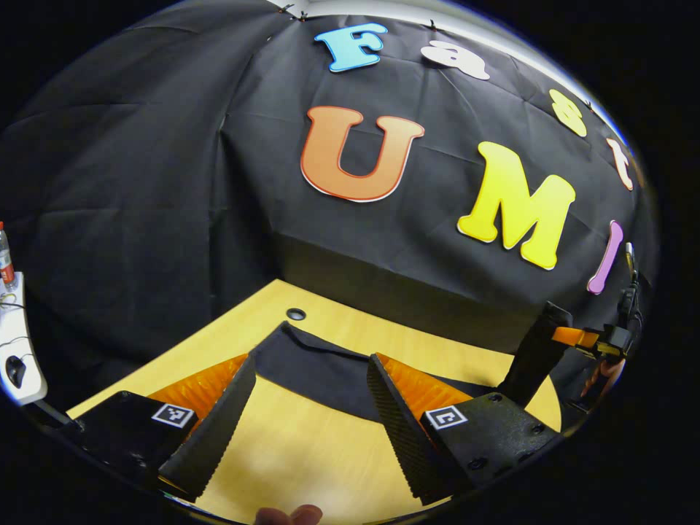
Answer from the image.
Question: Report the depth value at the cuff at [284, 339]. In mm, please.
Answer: 470 mm

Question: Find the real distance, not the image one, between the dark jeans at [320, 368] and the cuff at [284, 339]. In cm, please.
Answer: 11.1 cm

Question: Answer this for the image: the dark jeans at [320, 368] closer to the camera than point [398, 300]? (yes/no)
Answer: yes

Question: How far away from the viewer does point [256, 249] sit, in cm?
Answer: 69.2 cm

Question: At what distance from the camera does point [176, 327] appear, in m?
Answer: 0.624 m

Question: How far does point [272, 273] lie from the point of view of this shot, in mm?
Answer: 732 mm

